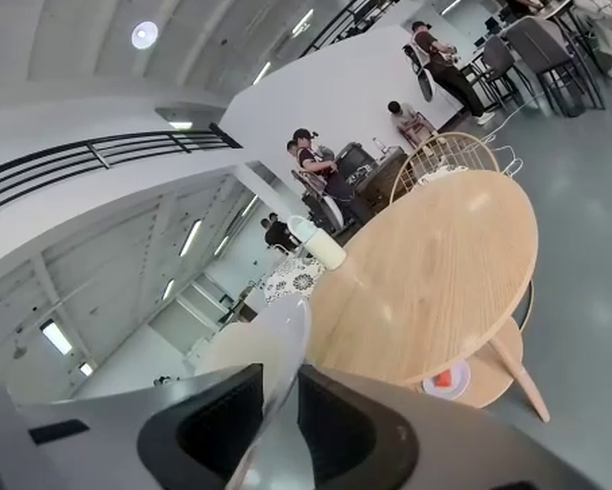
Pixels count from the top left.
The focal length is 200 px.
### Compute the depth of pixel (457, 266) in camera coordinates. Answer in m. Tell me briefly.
About 0.27 metres from the camera.

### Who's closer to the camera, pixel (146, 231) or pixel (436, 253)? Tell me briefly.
Closer: pixel (436, 253)

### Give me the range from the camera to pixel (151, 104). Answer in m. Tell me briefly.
I'd estimate 3.06 metres.

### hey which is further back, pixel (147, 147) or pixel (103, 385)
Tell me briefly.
Farther: pixel (103, 385)

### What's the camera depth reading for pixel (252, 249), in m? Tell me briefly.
Maybe 5.49 metres.

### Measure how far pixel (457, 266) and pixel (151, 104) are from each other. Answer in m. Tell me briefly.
Around 5.19 metres.

